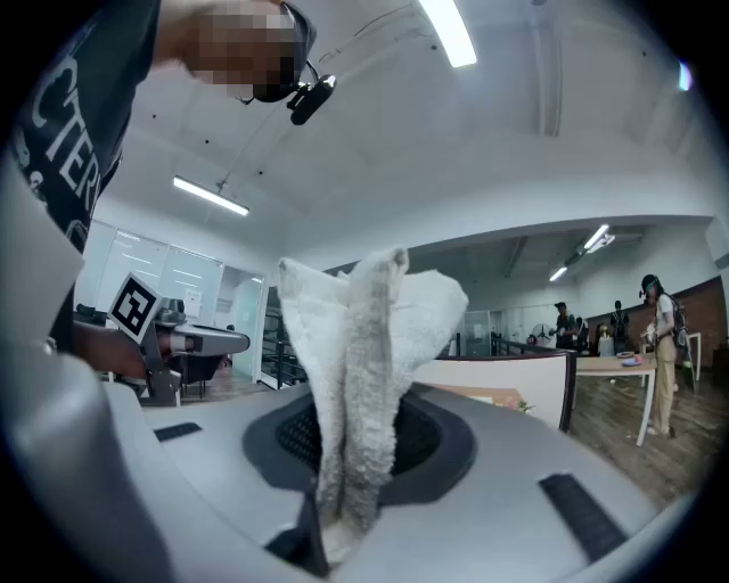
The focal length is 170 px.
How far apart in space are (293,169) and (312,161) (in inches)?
14.81

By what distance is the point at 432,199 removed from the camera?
73.52 inches

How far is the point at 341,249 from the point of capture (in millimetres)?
2563

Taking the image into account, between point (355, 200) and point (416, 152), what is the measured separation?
4.062ft

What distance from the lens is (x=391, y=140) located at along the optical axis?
6.619 feet

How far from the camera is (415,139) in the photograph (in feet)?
6.394

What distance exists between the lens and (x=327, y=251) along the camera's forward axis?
274.9cm

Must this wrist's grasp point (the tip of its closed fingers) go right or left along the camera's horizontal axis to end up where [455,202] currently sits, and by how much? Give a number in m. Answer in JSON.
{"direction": "right", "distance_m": 1.018}

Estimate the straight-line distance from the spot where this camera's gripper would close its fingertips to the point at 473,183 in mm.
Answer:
2335

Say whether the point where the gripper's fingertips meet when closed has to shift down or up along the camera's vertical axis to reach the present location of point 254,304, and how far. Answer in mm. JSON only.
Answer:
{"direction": "down", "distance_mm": 240}

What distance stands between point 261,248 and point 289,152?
212.4 cm

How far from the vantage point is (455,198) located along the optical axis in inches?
66.94

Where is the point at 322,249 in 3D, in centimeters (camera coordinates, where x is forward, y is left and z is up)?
(283.5, 72.7, 70.2)

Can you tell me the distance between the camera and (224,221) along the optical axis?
2.858 m

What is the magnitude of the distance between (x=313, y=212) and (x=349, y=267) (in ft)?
5.839

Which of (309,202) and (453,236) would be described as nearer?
(453,236)

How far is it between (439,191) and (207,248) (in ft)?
13.406

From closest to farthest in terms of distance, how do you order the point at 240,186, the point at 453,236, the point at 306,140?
the point at 453,236
the point at 306,140
the point at 240,186

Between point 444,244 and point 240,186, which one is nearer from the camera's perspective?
point 444,244

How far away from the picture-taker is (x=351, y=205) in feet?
8.792

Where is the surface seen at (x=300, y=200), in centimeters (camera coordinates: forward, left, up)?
(308.6, 130.7, 180.3)

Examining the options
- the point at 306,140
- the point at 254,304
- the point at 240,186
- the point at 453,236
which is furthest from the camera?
the point at 254,304

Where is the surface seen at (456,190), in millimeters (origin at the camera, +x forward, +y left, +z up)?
(1710, -1058, 1176)

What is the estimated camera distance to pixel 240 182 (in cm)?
238.3

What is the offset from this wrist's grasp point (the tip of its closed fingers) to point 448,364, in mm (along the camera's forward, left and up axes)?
(1284, -748, -610)

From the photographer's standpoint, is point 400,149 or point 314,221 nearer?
point 400,149

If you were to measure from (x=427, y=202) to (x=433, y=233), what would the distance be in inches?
18.78
